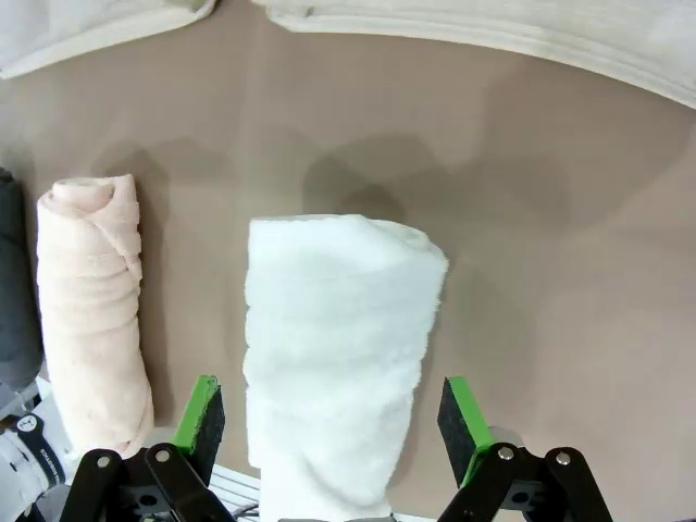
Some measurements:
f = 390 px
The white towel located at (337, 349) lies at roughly 149 mm from the camera.
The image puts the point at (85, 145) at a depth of 235 mm.
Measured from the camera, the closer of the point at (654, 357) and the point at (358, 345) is the point at (358, 345).
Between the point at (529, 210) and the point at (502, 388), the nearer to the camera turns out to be the point at (529, 210).
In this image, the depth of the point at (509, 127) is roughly 168 mm.
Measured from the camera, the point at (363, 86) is 180 mm away.
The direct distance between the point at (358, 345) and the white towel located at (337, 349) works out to 8 mm.
